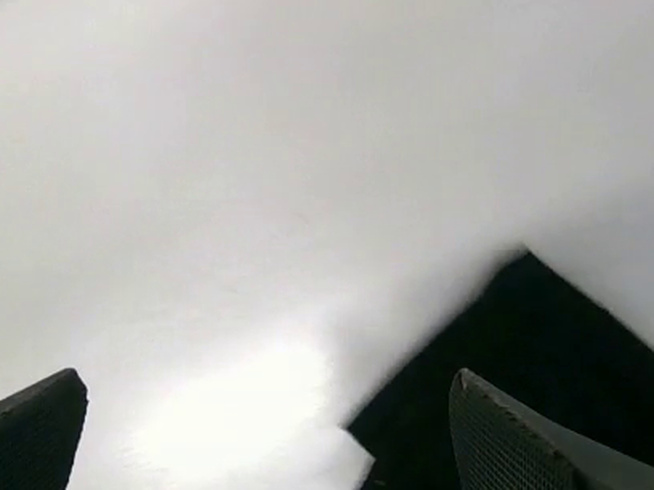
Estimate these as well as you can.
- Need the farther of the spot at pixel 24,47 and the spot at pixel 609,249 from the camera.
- The spot at pixel 24,47
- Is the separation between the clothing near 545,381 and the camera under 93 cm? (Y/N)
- Y
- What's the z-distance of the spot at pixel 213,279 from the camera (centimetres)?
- 42.4 cm
